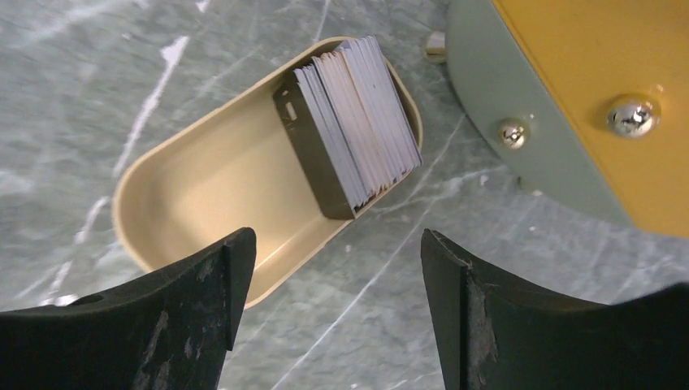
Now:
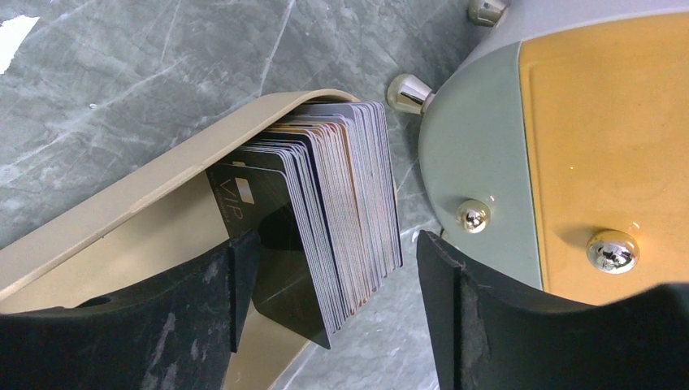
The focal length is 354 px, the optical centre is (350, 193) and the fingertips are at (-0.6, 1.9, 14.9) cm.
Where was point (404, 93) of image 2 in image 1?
[432, 46]
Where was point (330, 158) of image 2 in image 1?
[335, 72]
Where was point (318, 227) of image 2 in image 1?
[331, 122]
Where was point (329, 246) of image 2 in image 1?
[342, 136]
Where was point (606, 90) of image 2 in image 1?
out of view
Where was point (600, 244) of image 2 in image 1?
[613, 111]
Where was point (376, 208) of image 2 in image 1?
[384, 111]
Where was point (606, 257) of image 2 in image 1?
[627, 122]
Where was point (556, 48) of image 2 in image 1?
out of view
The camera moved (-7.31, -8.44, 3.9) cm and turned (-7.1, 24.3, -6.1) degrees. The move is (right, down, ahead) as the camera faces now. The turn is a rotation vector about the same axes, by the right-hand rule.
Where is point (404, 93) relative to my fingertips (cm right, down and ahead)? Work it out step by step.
In image 1: (432, 46)
Lens distortion: small
With the camera's turn undone = (432, 46) rotated by (7.1, -24.3, 6.1) degrees = (298, -4)
Parallax in x = 298 − 404 = -106 px
Pixels from centre = 298 − 350 = -52 px
Depth = (focal length × move right − pixels from centre × move ahead) / parallax = (354 × (-7.31) − (-52) × 3.9) / (-106) = (-2587.74 − (-202.8)) / (-106) = -2384.94 / (-106) = 22.5 cm
Right of the camera = (x − centre x) × depth / focal length = (404 − 350) × 22.5 / 354 = 3.4 cm
Down from the camera = (y − centre y) × depth / focal length = (93 − 193) × 22.5 / 354 = -6.4 cm
From the fingertips = (right, down, depth) − fingertips = (3.4, -6.4, 22.5) − (-0.6, 1.9, 14.9) = (4.0, -8.3, 7.6) cm
Would the fingertips close on that exact spot? no
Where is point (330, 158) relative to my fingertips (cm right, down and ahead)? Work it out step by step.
In image 1: (335, 72)
Lens distortion: small
With the camera's turn undone = (335, 72) rotated by (7.1, -24.3, 6.1) degrees = (185, -7)
Parallax in y = -7 − 158 = -165 px
Pixels from centre = -7 − 193 = -200 px
Depth = (focal length × move down − pixels from centre × move ahead) / parallax = (354 × (-8.44) − (-200) × 3.9) / (-165) = (-2987.76 − (-780)) / (-165) = -2207.76 / (-165) = 13.4 cm
Right of the camera = (x − centre x) × depth / focal length = (330 − 350) × 13.4 / 354 = -0.8 cm
Down from the camera = (y − centre y) × depth / focal length = (158 − 193) × 13.4 / 354 = -1.3 cm
From the fingertips = (right, down, depth) − fingertips = (-0.8, -1.3, 13.4) − (-0.6, 1.9, 14.9) = (-0.2, -3.2, -1.5) cm
Would the fingertips close on that exact spot? no
